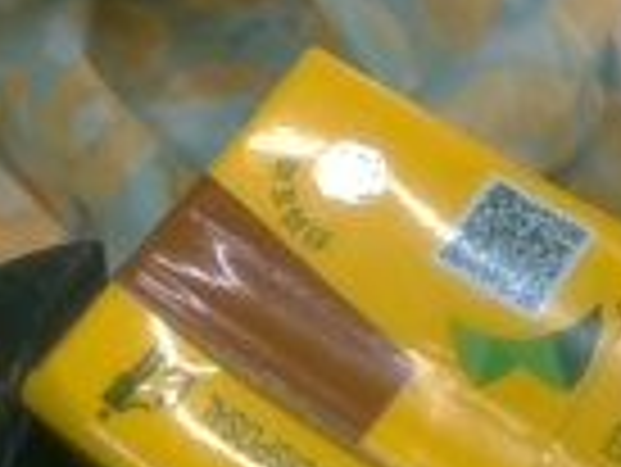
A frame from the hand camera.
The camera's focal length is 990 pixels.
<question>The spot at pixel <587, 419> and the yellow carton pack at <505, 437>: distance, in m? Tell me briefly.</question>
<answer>Best guess: 0.006 meters.</answer>
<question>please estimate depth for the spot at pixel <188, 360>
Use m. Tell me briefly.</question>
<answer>0.072 meters.</answer>
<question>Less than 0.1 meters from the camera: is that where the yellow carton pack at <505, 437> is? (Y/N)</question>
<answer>Y</answer>
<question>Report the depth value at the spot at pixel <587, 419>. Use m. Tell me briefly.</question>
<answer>Estimated at 0.068 meters.</answer>
